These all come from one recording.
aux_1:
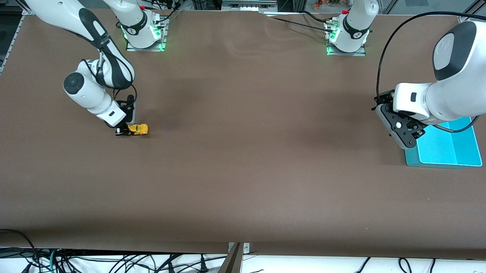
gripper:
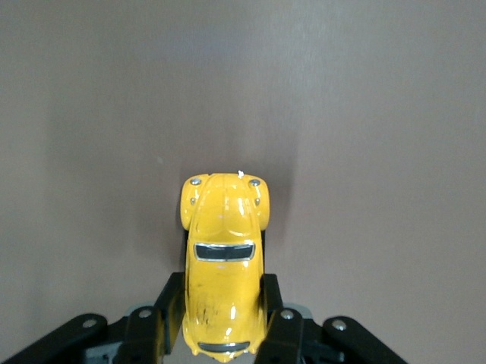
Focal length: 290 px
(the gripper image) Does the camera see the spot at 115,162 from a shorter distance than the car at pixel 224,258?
no
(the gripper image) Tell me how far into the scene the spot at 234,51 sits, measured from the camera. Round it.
approximately 17cm
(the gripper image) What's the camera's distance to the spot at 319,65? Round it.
approximately 17cm
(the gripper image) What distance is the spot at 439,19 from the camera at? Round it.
approximately 17cm
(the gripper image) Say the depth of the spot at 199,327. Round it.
approximately 14cm
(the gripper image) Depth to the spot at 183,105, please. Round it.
approximately 17cm
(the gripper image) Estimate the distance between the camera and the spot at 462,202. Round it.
approximately 18cm
